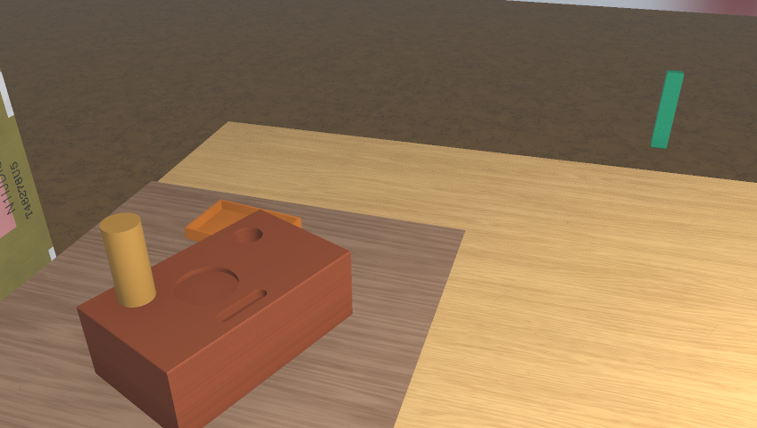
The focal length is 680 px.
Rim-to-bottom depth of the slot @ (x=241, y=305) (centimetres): 0.7
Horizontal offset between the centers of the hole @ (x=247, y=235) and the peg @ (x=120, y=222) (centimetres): 9.3
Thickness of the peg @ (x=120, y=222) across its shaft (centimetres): 2.3
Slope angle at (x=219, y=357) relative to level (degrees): 90
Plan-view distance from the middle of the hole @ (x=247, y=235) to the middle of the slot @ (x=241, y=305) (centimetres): 8.2
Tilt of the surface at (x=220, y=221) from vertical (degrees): 90
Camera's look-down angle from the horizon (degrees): 31
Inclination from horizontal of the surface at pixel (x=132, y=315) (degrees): 0
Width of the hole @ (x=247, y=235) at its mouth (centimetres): 2.2
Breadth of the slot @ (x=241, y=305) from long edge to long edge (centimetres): 1.0
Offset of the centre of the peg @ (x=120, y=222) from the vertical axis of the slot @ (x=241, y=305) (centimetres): 6.9
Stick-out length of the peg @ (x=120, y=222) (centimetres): 5.6
